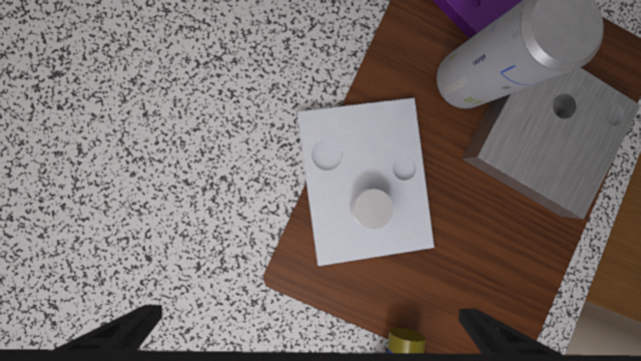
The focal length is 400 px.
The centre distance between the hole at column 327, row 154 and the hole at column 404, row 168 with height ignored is 0.069 m.
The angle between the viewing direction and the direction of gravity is 6°.
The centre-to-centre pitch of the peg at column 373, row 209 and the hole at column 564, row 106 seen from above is 0.190 m.
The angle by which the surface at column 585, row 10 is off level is 0°.
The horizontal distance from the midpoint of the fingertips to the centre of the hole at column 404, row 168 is 0.113 m.
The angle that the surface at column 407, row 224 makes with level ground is 0°.
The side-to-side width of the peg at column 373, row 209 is 0.032 m.
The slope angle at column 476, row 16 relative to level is 0°.
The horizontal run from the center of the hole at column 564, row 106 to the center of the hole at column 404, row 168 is 0.145 m.
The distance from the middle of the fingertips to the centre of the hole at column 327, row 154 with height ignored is 0.071 m.
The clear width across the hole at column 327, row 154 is 0.027 m.
